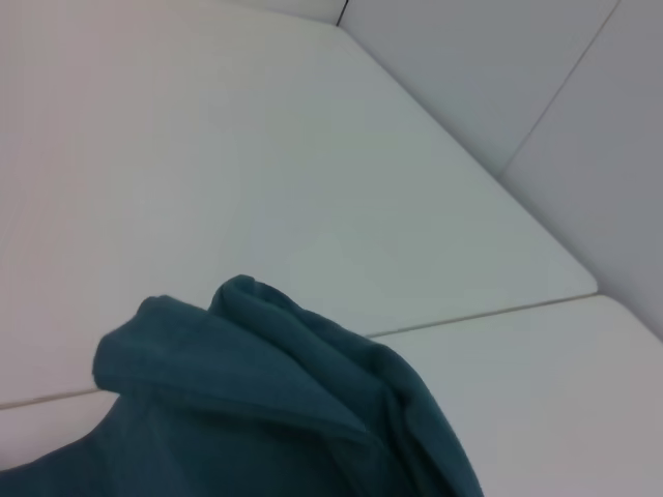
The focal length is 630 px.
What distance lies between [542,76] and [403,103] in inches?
7.51

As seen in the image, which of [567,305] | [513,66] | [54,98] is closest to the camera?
[54,98]

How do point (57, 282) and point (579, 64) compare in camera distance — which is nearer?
point (57, 282)

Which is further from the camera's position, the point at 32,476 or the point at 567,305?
the point at 567,305

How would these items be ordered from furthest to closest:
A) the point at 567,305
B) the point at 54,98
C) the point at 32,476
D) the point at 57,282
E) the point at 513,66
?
the point at 513,66 → the point at 567,305 → the point at 54,98 → the point at 57,282 → the point at 32,476

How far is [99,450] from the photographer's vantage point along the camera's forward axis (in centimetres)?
31.4

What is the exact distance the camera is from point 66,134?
1.680 feet

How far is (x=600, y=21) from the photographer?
0.695m

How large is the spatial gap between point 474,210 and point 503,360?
9.27 inches

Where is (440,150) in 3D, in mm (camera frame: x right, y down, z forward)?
(147, -129, 802)

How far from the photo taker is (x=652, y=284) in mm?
672

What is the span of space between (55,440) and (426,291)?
0.329 meters

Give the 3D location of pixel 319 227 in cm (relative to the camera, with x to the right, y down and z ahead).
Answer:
(-0.5, -2.2, 55.9)

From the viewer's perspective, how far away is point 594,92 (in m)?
0.708

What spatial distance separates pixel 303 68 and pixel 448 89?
0.201 m

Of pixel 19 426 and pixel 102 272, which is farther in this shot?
pixel 102 272

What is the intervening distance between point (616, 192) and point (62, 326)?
583mm

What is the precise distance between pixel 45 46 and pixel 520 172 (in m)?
0.549

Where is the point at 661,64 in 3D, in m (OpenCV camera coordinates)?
(0.343, -0.192, 0.650)

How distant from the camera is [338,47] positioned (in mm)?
934

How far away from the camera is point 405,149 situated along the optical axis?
0.761m

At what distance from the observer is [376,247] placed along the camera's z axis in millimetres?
571

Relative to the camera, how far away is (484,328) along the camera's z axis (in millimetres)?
545
